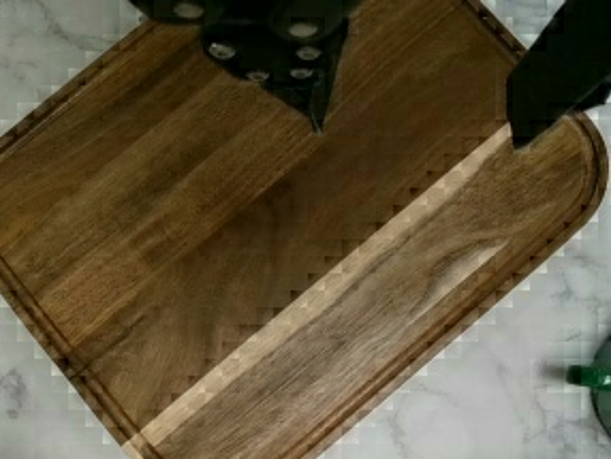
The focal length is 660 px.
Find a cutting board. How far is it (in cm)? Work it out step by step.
Location: (240, 263)
Edges: (138, 31), (422, 361)
Span in the image = √((422 − 138)² + (361 − 31)²) = 435 px
Actual span ≈ 31.1 cm
Depth = focal length × actual span / span in the image = 660 × 31.1 / 435 = 47.2 cm
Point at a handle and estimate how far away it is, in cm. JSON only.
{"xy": [601, 378], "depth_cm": 42.0}
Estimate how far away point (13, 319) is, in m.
0.466
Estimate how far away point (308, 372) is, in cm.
44.7
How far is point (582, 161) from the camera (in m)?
0.468
